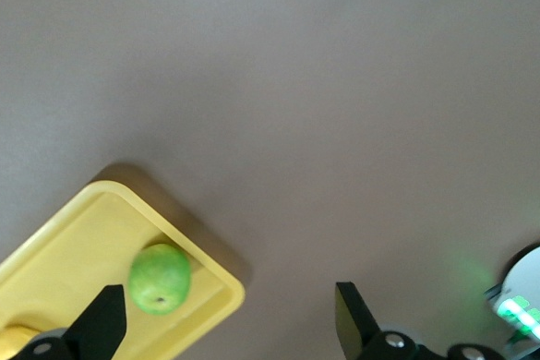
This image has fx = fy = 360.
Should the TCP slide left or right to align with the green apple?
Left
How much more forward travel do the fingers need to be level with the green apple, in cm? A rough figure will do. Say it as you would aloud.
Twenty-five centimetres
